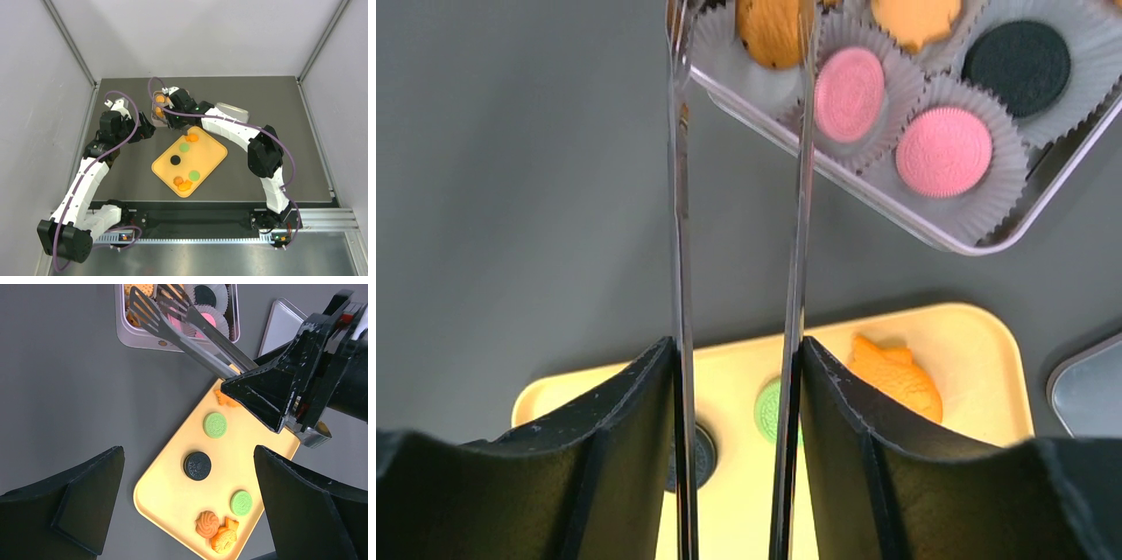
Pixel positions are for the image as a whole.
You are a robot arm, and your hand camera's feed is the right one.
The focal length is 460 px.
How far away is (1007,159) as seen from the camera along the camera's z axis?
214 mm

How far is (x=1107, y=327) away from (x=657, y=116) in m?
0.276

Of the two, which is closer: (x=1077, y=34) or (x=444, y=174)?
(x=1077, y=34)

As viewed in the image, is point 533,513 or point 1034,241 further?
point 1034,241

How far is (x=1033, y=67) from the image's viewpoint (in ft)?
0.713

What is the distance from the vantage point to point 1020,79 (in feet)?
0.717

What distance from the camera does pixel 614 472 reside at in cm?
7.1

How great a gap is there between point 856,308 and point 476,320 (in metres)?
0.250

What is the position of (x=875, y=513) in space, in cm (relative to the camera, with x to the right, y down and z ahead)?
(1.7, 3.1, 6.2)

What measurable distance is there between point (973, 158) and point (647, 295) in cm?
19.6

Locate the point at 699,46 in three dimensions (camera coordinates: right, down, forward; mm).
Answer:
(-24, -114, 218)

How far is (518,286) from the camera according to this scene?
29.7 cm

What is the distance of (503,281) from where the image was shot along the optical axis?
0.299m

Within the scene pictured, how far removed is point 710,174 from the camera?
0.268 metres

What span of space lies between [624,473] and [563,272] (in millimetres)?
238

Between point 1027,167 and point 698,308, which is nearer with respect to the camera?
point 1027,167

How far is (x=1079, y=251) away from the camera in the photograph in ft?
0.787
